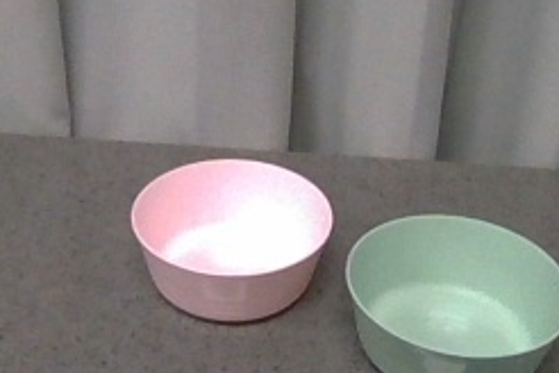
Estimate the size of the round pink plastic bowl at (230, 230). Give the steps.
Real size ≈ 11.1 cm
Edge pixels: (139, 241), (323, 241)
Apparent size = 323 - 139 = 184 px
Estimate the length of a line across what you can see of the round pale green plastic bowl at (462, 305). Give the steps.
Real size ≈ 11.3 cm
Edge pixels: (346, 272), (553, 341)
Apparent size = √((553 - 346)² + (341 - 272)²) = 218 px
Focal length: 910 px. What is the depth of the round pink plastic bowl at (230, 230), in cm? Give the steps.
Depth = focal length · real size / apparent size = 910 · 11.1 / 184 = 54.9 cm
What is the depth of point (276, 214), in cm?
58.5
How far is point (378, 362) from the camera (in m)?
0.474
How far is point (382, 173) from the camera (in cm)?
66.6
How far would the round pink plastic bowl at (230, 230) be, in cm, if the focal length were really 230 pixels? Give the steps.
Depth = focal length · real size / apparent size = 230 · 11.1 / 184 = 13.9 cm
